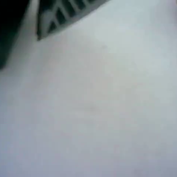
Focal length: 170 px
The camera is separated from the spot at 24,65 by 134 millimetres.
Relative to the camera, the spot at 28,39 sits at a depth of 126 millimetres.
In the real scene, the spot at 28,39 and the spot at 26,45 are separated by 5 millimetres, point to point.
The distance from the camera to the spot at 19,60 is 133 millimetres.
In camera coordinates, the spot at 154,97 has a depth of 139 millimetres.
